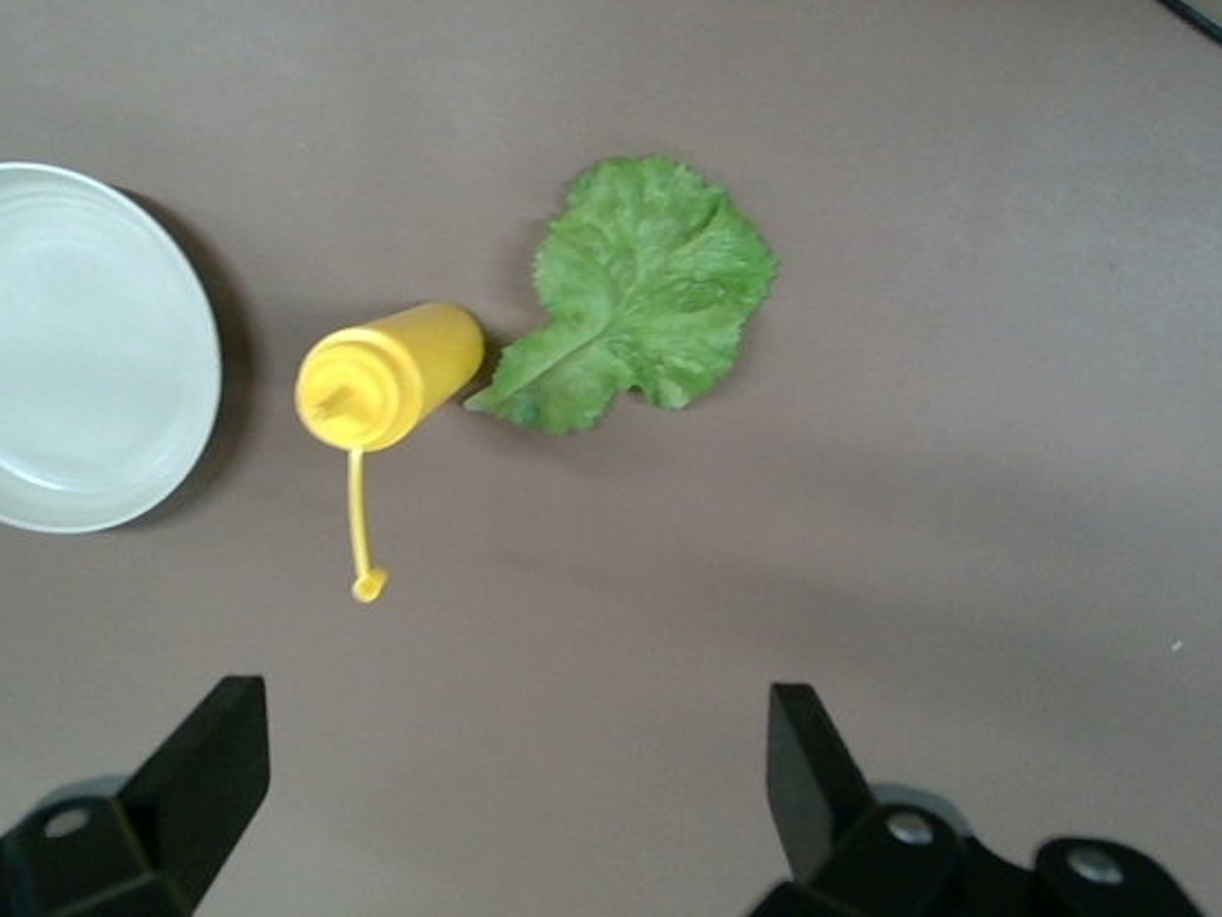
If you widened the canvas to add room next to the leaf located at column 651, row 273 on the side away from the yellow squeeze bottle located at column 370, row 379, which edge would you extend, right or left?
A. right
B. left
A. right
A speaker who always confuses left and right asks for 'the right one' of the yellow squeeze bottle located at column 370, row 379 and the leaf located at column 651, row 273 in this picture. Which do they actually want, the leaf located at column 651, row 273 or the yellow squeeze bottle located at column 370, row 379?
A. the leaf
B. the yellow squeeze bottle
B. the yellow squeeze bottle
